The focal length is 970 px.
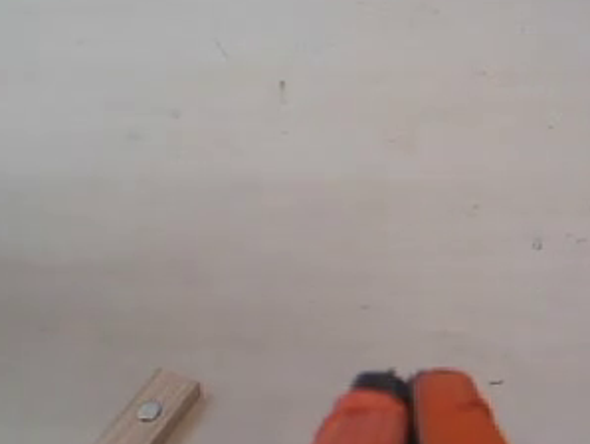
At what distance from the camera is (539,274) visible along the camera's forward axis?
388 mm

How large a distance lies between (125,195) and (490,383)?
0.200m

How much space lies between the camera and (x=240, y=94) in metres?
0.526

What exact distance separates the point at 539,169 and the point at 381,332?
126mm

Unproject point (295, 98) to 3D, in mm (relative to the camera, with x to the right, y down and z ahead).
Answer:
(1, -65, 517)

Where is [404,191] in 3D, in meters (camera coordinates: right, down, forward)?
(0.050, -0.014, 0.442)

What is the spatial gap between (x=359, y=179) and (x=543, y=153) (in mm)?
89

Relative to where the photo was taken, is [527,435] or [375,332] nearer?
[527,435]

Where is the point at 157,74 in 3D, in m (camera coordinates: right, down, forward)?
(-0.075, -0.082, 0.552)

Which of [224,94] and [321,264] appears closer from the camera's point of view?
[321,264]

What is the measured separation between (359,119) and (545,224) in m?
0.124

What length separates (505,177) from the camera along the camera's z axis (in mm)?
442

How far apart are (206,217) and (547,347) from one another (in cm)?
16.5

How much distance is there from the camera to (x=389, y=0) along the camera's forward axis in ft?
1.972

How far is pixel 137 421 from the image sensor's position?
13.76 inches

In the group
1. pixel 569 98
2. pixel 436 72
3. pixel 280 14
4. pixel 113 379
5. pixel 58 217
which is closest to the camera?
pixel 113 379

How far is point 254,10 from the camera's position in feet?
1.984

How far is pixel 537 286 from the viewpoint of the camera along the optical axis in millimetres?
382

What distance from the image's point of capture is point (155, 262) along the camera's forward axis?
0.421 m

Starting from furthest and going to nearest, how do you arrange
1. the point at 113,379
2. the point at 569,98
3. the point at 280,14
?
the point at 280,14, the point at 569,98, the point at 113,379

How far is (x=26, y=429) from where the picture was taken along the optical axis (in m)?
0.357

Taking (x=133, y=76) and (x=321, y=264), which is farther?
(x=133, y=76)
